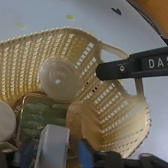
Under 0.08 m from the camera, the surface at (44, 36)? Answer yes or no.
no
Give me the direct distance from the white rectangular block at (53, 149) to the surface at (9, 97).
approx. 0.100 m
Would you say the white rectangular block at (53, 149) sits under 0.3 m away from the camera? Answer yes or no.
yes
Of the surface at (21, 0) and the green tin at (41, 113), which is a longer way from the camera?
the surface at (21, 0)
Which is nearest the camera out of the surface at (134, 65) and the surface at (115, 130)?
the surface at (134, 65)
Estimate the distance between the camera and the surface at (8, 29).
approx. 0.285 m
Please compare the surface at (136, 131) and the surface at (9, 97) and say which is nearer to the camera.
the surface at (136, 131)
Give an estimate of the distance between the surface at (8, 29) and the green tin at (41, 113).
approx. 0.164 m
